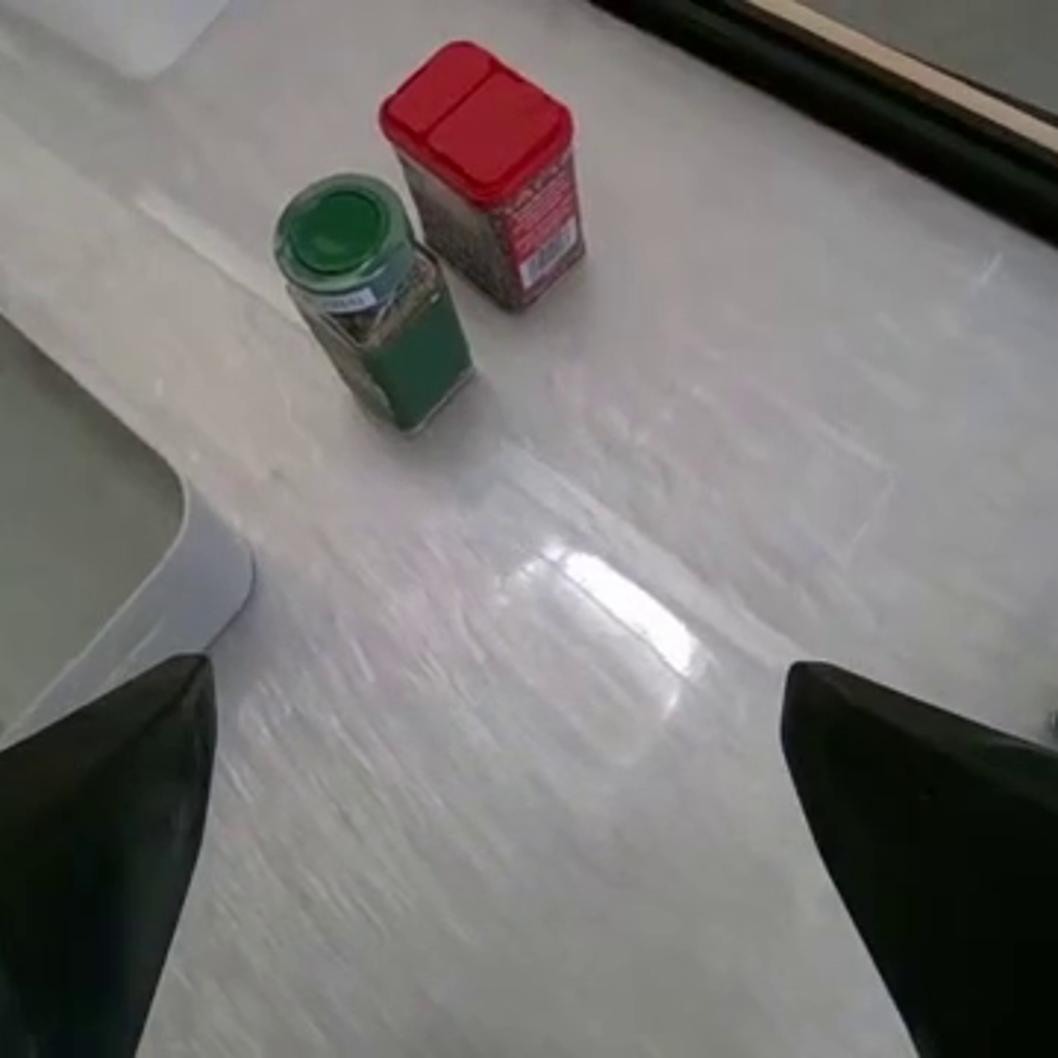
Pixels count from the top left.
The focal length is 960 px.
1. Estimate the distance that separates the red-capped spice tin @ 477,130 and the green-capped jar @ 360,268.
[A] 3 inches
[B] 2 inches
[C] 1 inch
A
2. What does the green-capped jar @ 360,268 measure across?
[A] 2 inches
[B] 3 inches
[C] 5 inches
[D] 9 inches
A
3. How far back from the lens is the green-capped jar @ 360,268?
[A] 23 inches
[B] 45 inches
[C] 12 inches
C
